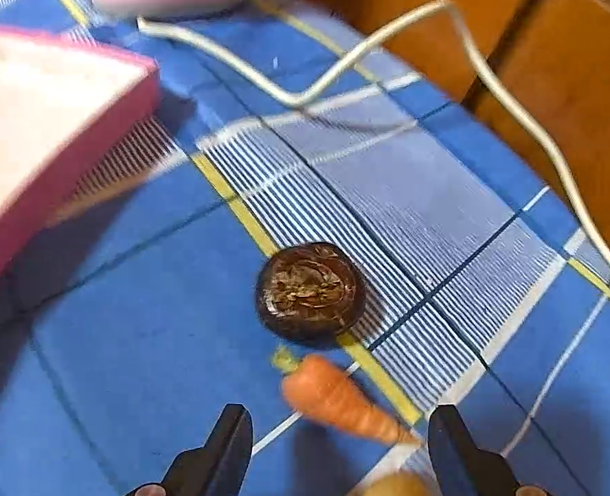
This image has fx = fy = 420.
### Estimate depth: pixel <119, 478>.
Around 122 mm.

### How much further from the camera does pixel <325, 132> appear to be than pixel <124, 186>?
Around 59 mm.

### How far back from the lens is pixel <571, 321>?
Around 209 mm.

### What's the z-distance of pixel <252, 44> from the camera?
Around 291 mm.

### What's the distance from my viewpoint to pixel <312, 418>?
Around 153 mm.

